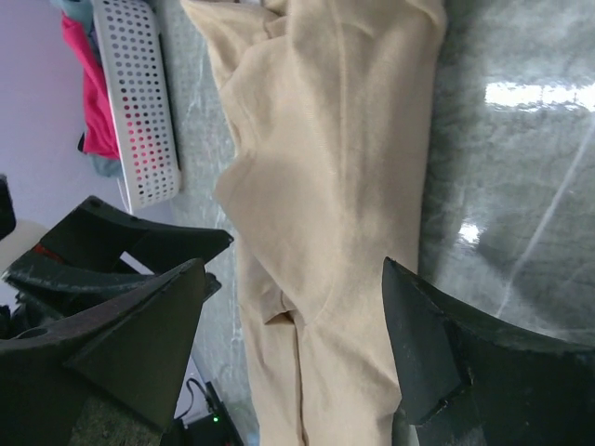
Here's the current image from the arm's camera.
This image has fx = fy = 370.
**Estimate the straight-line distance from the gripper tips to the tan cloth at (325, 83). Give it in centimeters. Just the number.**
7

